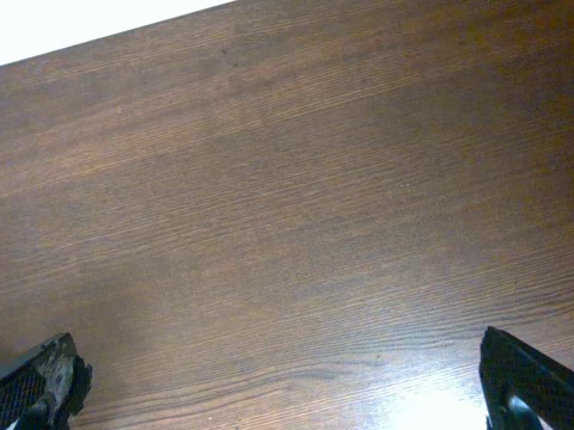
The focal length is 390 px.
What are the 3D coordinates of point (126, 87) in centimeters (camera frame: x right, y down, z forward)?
(-17.9, -14.1, 41.9)

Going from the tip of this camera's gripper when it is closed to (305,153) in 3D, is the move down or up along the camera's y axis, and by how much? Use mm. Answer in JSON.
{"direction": "up", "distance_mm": 100}

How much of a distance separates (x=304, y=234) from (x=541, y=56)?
324 millimetres

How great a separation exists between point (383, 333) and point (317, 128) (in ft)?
0.739

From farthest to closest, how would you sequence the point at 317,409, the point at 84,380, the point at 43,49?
the point at 43,49 → the point at 317,409 → the point at 84,380

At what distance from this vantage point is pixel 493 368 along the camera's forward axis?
8.7 centimetres

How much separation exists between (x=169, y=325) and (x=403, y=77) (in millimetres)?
365

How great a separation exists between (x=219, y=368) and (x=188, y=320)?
5.8cm

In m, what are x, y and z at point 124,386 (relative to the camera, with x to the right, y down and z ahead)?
(-0.167, 0.177, 0.389)

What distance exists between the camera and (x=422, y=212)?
0.415 meters

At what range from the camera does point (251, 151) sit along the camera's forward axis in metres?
0.416

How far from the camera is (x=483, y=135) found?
0.424m

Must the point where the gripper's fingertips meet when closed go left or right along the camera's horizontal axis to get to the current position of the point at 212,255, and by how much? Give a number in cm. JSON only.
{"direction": "left", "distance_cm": 7.3}

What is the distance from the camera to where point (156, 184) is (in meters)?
0.410

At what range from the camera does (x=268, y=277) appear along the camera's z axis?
1.325ft

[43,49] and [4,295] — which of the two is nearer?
[4,295]

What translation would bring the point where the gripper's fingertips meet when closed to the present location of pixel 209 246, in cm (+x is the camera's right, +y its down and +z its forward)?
(-7.6, -0.1, 31.0)

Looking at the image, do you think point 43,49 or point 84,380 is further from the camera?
point 43,49

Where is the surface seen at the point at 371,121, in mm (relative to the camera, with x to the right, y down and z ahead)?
(90, -101, 422)

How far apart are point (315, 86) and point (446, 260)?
0.759 feet

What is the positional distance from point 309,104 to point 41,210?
31.3cm

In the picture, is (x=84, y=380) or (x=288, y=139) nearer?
(x=84, y=380)

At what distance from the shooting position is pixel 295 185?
0.414m

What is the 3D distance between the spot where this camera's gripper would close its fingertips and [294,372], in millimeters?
327

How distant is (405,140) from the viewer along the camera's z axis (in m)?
0.421

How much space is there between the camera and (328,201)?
16.26 inches

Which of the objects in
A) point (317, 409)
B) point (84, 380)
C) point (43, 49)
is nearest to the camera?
point (84, 380)
